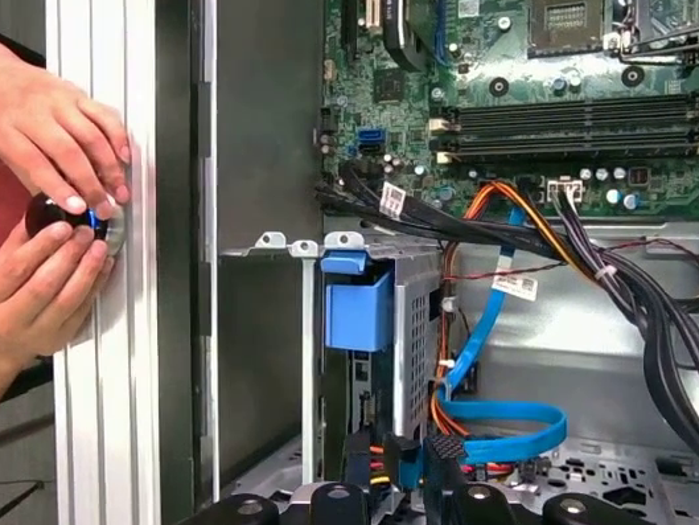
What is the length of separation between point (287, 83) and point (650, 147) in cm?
20.6

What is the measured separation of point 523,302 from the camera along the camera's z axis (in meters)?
0.340

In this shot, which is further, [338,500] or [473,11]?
[473,11]

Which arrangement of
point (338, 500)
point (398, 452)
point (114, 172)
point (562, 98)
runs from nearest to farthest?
1. point (338, 500)
2. point (398, 452)
3. point (562, 98)
4. point (114, 172)

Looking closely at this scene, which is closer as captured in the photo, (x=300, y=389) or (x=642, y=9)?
(x=642, y=9)

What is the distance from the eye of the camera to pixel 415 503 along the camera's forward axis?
25.1 centimetres

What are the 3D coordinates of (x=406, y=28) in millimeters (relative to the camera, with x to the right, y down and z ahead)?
(30, -125, 276)

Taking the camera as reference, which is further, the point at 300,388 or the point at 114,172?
the point at 114,172

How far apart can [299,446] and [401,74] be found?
24.2 cm

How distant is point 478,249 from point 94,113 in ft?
1.110

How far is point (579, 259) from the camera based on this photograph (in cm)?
26.0

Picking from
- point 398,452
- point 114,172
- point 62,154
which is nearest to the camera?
point 398,452

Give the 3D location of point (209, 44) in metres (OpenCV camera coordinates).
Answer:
(-0.059, -0.093, 0.223)

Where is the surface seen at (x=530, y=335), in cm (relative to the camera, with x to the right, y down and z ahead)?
(11.8, 4.8, 34.0)

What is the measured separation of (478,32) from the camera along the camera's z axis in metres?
0.325

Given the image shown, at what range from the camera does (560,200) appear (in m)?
0.280

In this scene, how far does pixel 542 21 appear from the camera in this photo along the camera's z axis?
1.016 ft

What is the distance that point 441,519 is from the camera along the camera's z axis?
12.1cm

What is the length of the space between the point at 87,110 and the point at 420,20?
0.300 m

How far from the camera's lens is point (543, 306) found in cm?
33.5

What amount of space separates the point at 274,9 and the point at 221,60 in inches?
3.18

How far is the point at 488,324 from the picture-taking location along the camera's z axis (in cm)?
28.0

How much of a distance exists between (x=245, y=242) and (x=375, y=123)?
14.3cm
